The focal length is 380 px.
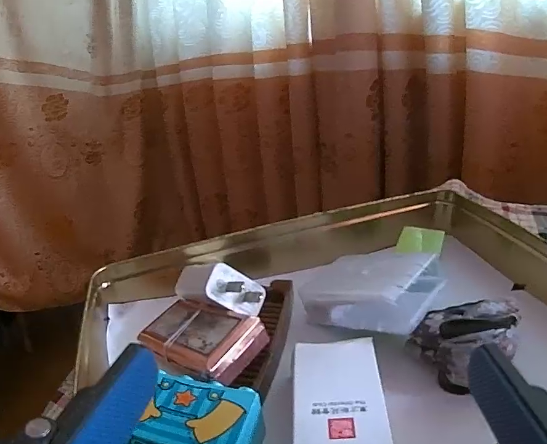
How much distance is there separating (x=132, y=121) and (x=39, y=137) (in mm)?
340

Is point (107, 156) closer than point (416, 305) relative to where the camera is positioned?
No

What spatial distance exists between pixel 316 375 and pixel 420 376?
0.063m

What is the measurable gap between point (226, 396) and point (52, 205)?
964 millimetres

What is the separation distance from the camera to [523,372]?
164mm

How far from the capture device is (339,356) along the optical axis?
17.2cm

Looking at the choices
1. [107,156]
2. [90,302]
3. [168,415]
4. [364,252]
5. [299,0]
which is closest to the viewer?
[168,415]

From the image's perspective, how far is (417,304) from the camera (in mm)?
183

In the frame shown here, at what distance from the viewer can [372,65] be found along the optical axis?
0.591 m

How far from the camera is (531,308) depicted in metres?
0.208

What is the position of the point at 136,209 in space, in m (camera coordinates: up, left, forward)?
(0.042, 0.443, 1.163)

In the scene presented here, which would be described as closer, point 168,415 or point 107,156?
point 168,415

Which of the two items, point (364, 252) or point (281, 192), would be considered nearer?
point (364, 252)

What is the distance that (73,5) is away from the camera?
84.8 centimetres

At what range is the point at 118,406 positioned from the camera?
0.275 ft

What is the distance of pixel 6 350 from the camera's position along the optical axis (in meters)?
1.024

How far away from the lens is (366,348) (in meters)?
0.174

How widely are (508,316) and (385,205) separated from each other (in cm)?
14.0

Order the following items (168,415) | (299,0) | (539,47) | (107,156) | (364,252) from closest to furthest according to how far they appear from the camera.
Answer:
(168,415) → (364,252) → (539,47) → (299,0) → (107,156)

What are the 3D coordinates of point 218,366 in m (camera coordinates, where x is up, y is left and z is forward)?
(-0.067, 0.027, 0.167)

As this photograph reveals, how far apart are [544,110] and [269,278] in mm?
484

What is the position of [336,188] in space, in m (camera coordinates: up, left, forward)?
(0.066, -0.123, 0.734)

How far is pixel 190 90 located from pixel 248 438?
100.1 cm
